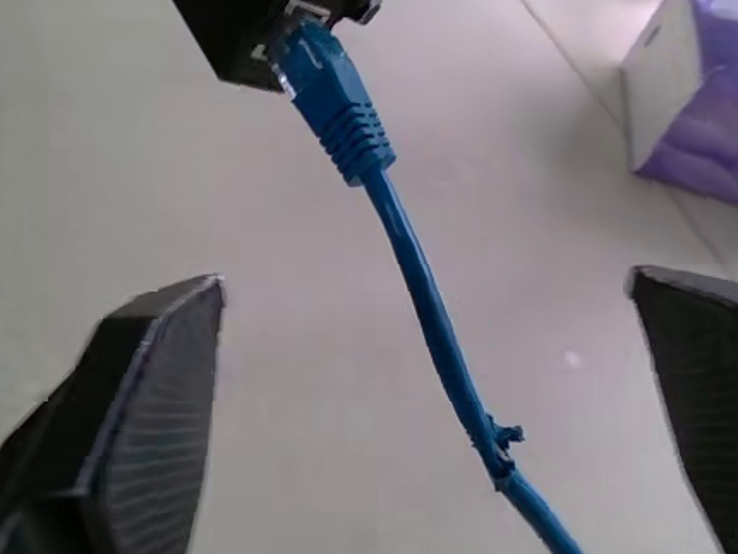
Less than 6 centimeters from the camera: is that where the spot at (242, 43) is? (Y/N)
N
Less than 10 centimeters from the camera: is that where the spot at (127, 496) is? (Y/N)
Y
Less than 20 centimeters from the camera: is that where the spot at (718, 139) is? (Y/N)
N
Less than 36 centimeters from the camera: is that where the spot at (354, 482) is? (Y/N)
Y
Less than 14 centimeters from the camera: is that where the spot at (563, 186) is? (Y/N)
N
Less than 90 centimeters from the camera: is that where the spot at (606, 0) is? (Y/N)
Y
